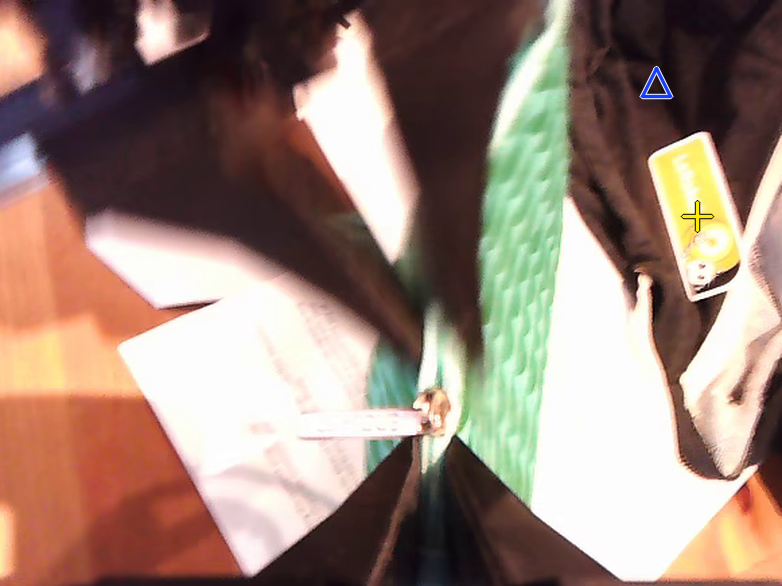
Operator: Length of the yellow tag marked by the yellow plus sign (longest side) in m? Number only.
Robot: 0.100
